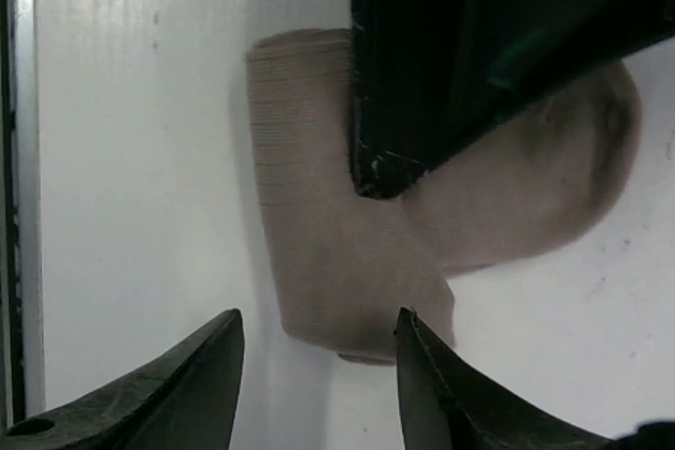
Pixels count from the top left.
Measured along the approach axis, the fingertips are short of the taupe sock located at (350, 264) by 22 mm.
